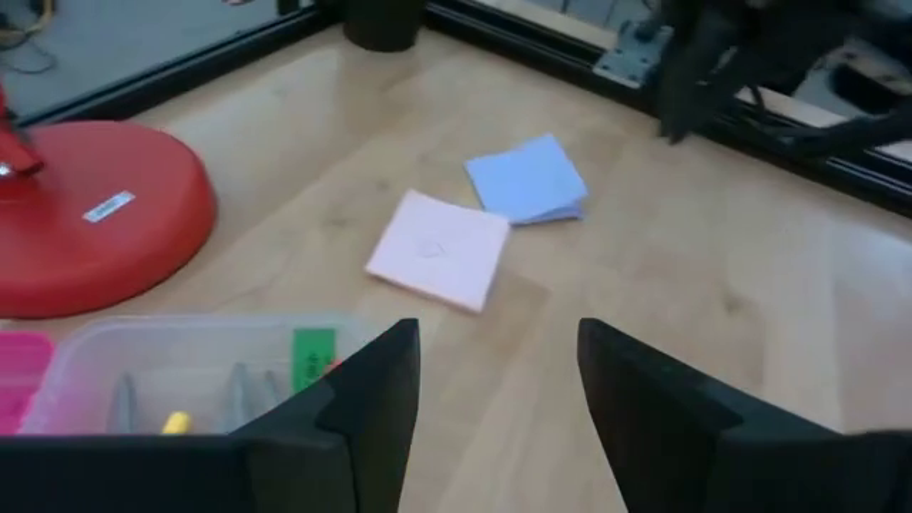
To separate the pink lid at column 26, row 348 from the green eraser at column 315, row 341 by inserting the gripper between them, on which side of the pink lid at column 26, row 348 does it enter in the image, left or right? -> right
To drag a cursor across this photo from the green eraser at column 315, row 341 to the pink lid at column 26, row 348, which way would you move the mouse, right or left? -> left
